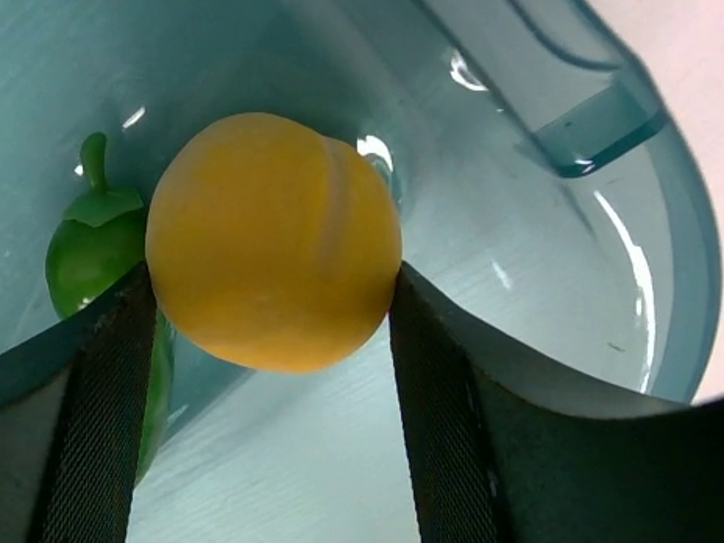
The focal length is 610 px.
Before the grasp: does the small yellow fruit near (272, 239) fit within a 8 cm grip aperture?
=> yes
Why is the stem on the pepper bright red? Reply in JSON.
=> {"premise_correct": false, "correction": "The stem on the pepper is green, not red."}
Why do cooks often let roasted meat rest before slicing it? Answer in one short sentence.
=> Resting helps the meat keep more of its juices when it is cut.
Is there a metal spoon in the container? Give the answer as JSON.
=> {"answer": "no"}
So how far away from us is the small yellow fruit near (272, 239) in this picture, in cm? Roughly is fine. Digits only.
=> 12
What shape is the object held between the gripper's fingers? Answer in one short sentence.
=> It is roughly round, like a slightly uneven ball.
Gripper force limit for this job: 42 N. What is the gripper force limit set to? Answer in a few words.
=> 42 N
